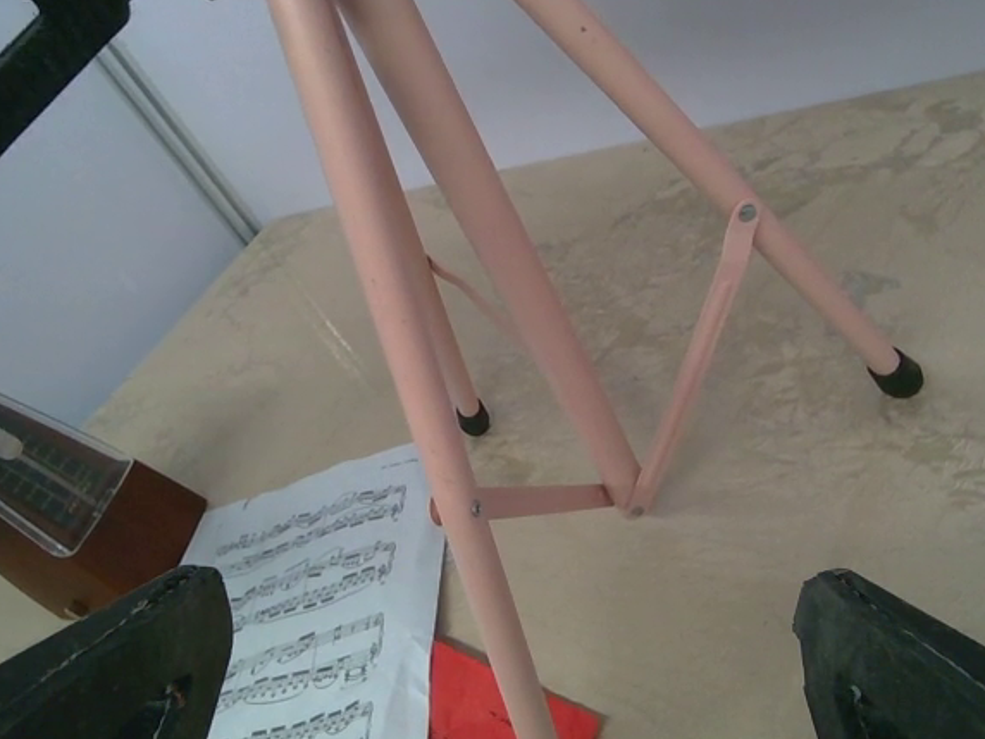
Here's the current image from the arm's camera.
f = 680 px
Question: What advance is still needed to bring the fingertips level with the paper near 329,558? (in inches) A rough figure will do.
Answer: 10 inches

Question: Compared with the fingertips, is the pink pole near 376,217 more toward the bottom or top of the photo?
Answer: top

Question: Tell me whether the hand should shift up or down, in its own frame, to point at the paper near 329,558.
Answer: down

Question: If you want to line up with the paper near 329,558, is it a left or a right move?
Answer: left

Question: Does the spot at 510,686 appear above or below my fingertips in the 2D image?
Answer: below

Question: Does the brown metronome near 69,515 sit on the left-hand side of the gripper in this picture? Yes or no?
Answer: yes

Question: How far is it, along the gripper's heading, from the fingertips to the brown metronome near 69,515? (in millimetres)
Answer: 268 millimetres

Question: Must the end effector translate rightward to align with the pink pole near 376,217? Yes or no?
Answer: no

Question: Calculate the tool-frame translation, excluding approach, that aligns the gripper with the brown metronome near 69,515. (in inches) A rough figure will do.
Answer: 11 inches to the left; 8 inches down

